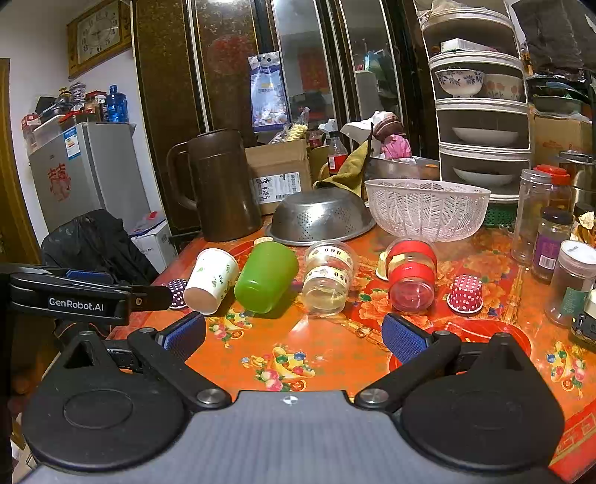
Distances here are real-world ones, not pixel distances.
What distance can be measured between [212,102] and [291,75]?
1.173ft

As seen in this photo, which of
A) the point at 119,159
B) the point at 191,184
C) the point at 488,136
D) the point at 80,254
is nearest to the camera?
the point at 488,136

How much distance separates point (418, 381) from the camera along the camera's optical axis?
0.203ft

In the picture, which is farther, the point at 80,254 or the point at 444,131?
the point at 80,254

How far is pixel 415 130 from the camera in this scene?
109.3 centimetres

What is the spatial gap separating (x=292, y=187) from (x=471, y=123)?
476mm

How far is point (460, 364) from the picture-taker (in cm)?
7.6

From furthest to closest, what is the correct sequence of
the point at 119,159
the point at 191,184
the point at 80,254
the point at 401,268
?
the point at 119,159 → the point at 80,254 → the point at 191,184 → the point at 401,268

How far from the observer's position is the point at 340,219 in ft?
1.771

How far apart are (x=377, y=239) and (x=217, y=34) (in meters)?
1.127

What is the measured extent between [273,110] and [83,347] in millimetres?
1117

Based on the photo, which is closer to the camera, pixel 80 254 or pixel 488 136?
pixel 488 136

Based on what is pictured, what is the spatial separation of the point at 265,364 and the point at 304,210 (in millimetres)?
350

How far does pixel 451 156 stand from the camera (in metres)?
0.522

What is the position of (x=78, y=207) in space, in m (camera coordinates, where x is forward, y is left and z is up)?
(1.120, 1.135, 0.218)

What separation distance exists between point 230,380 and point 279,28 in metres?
1.284

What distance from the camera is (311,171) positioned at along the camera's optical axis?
745 mm

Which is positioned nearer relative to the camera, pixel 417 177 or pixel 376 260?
pixel 376 260

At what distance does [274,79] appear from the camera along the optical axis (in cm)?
99.0

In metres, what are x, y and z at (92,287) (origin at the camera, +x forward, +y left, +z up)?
(0.132, 0.120, -0.023)

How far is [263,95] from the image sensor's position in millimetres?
1001

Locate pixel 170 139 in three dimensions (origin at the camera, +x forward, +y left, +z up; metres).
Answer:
(1.112, 0.566, 0.502)

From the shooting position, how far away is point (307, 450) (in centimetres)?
4.1
